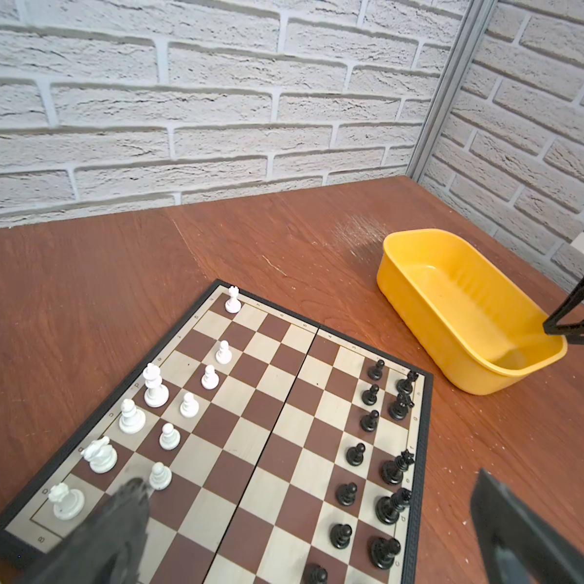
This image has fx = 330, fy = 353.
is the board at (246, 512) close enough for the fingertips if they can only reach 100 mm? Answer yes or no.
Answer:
No
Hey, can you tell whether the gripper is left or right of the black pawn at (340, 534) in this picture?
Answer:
left
